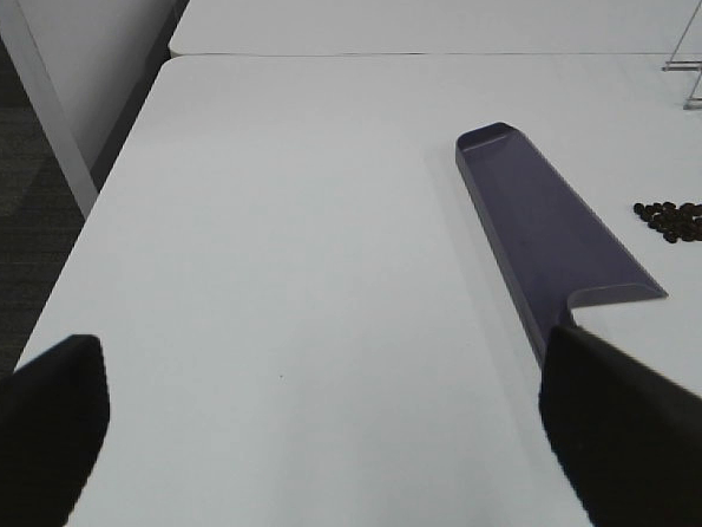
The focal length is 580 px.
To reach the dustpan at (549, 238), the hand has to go right.
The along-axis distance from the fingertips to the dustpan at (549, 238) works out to 33.6 centimeters.
